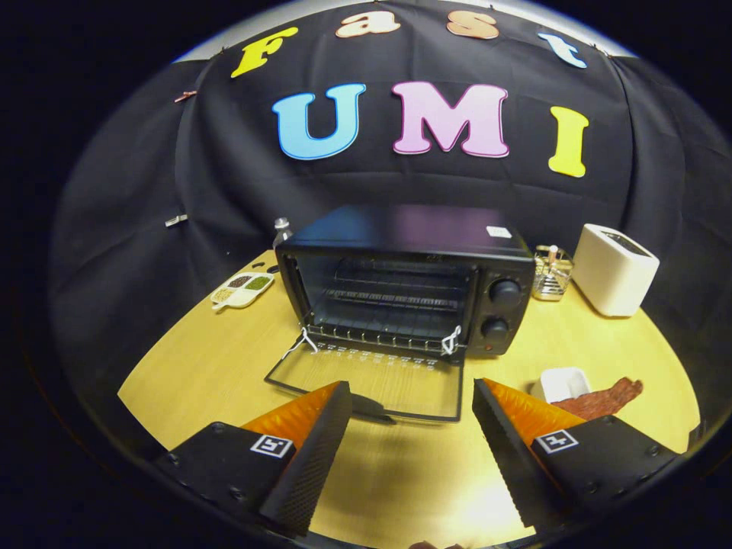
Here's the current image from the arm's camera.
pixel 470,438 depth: 21.5 cm.
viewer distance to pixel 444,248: 26.4 cm.
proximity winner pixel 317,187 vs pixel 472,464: Pixel 472,464.
